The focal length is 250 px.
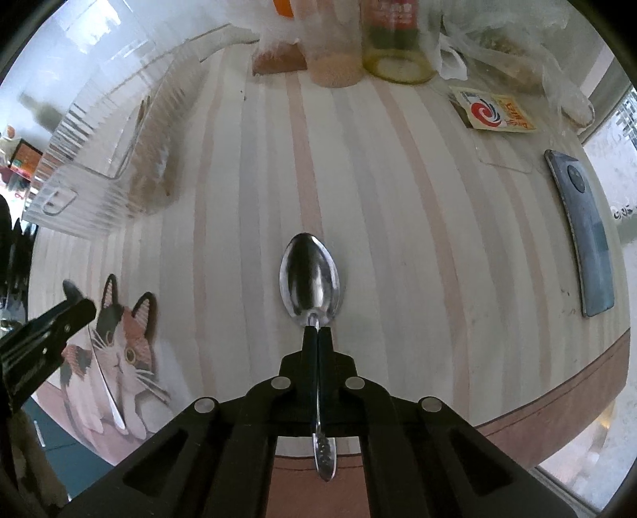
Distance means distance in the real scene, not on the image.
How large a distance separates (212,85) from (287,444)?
1.187ft

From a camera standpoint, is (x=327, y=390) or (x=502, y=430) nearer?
(x=327, y=390)

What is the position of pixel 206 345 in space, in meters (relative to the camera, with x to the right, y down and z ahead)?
(-0.084, 0.053, 0.154)

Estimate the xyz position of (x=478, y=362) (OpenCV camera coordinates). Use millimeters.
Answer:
(105, 63, 137)

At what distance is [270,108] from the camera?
0.623 ft

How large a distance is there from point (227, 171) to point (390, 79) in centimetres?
17.9

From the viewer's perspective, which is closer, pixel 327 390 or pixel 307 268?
pixel 327 390

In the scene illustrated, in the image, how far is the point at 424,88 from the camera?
18.2 centimetres

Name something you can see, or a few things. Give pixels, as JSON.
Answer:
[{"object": "dark phone", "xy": [583, 235]}, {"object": "red-and-yellow packet", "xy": [494, 114]}]

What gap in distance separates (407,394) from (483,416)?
0.224 ft

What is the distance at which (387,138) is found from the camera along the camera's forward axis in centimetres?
17.2

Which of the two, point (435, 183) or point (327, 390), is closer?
point (327, 390)

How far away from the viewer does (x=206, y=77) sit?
0.712ft

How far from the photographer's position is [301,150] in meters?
0.176

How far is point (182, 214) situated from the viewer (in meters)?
0.176

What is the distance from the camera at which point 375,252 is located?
15.7 cm

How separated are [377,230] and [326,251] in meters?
0.039

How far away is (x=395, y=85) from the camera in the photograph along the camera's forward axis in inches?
7.28
